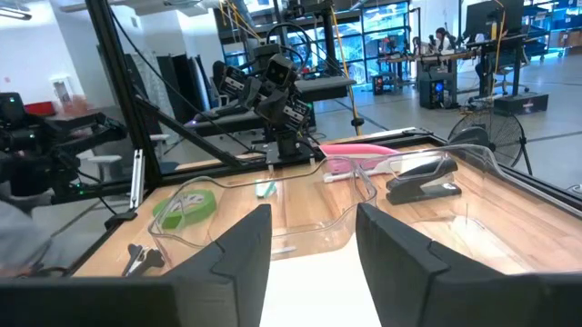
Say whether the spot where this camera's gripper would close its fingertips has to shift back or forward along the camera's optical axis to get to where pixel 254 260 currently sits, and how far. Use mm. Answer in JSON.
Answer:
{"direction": "back", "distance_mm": 38}

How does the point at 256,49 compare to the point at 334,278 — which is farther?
the point at 256,49

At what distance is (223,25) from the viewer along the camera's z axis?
4.333 metres

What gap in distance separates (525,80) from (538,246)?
17.505 feet

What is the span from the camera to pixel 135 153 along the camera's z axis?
28.38 inches

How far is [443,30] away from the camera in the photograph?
13.337ft

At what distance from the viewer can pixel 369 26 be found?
4595mm

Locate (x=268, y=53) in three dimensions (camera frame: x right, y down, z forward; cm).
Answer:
(-4.2, -23.7, 62.2)

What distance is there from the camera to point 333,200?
0.544m

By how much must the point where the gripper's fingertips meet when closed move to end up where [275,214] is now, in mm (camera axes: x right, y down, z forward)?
(-35, 70, 415)

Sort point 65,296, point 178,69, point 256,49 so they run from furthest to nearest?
point 178,69
point 256,49
point 65,296

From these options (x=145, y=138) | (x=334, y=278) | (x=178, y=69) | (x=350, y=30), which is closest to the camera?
(x=334, y=278)

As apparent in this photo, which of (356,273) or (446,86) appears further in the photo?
(446,86)

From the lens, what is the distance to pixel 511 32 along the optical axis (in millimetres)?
3558

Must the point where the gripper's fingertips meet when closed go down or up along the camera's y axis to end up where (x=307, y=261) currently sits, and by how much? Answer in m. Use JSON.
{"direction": "down", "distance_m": 0.112}

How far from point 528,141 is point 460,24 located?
2.070 meters

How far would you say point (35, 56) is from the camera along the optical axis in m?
3.160

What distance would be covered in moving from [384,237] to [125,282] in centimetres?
6.5

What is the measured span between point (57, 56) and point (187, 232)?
3.918 metres

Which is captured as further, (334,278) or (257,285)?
(334,278)

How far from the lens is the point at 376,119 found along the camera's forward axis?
389.3cm

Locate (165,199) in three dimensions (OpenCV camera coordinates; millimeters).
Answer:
(-285, 79, 676)

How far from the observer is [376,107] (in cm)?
455.3

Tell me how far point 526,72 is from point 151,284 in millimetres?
6256

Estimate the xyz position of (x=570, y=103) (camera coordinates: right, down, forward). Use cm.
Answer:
(338.3, -74.5, 350.2)

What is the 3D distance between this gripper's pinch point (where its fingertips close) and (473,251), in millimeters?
350

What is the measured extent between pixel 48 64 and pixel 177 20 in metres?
1.711
